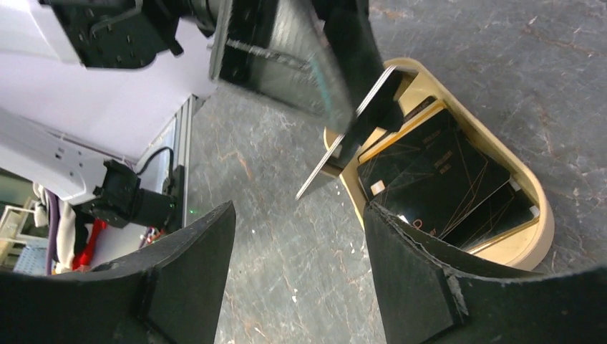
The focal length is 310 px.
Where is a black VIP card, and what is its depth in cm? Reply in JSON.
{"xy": [454, 175], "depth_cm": 20.8}
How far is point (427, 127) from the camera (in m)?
0.233
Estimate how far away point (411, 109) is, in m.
0.273
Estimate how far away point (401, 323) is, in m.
0.095
